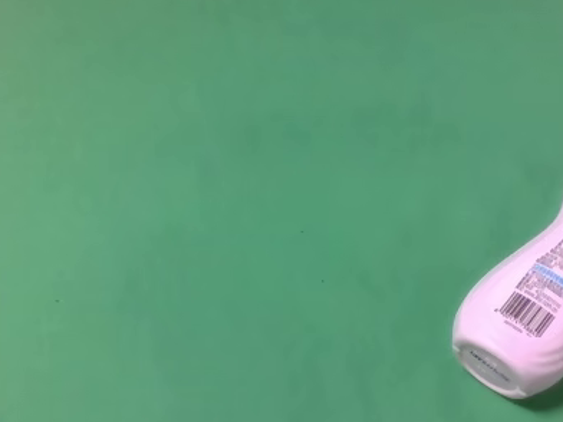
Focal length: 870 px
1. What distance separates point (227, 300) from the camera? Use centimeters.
38.6 cm
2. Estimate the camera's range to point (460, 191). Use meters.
0.408 m
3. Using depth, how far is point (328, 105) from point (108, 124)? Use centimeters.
11.0 cm
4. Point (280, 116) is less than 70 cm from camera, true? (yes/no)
yes
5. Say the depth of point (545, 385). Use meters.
0.339 m
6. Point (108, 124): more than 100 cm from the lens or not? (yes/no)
no
